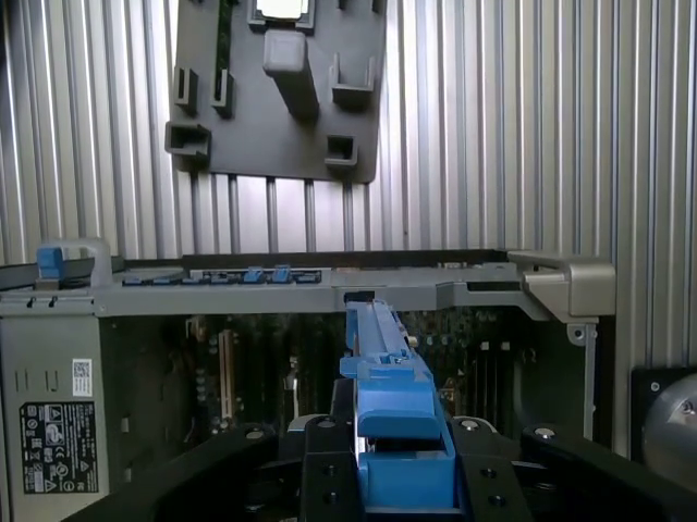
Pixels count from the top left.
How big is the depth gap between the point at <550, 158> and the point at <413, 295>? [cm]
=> 16.3
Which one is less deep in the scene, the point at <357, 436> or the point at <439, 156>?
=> point at <357, 436>
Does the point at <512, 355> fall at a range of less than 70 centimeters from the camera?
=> yes
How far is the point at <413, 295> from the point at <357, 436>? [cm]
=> 17.7
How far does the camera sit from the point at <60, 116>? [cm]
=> 43.9
